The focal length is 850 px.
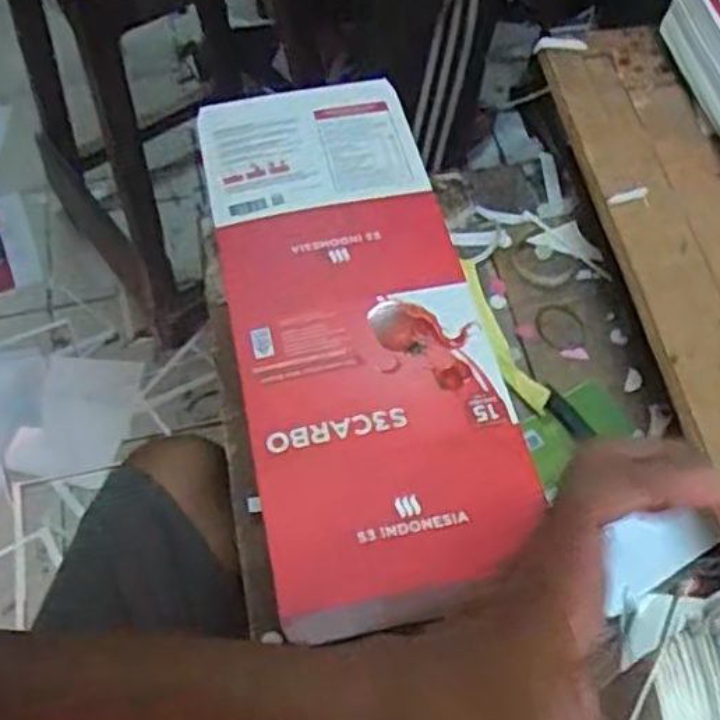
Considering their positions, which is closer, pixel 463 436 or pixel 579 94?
pixel 463 436

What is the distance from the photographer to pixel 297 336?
1.645ft

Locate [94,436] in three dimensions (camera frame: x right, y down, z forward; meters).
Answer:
(-0.437, 0.125, 1.388)

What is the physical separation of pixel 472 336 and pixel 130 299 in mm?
1159

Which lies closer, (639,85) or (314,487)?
(314,487)

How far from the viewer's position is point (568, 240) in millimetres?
618

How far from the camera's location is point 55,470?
1.366 meters

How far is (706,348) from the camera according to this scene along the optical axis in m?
0.479

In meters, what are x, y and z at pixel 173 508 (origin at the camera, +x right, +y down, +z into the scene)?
(-0.144, 0.115, 0.652)

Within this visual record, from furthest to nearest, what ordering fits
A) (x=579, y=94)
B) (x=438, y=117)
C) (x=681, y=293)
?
(x=438, y=117) > (x=579, y=94) > (x=681, y=293)

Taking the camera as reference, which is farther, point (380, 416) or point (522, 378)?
point (522, 378)

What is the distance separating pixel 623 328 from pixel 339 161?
22.4cm

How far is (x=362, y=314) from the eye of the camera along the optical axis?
51.1cm

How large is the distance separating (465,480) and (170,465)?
11.77 inches

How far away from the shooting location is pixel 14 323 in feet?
5.061

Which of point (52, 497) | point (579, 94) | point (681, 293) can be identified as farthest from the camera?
point (52, 497)

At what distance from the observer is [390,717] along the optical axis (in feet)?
0.995

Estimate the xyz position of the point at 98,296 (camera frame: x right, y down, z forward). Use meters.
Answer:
(-0.478, -0.116, 1.543)

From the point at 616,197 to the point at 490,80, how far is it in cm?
128.0

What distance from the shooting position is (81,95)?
141.4cm

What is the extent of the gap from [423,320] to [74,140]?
129.7cm

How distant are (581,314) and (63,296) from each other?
1.188 metres

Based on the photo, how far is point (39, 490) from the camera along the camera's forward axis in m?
1.356
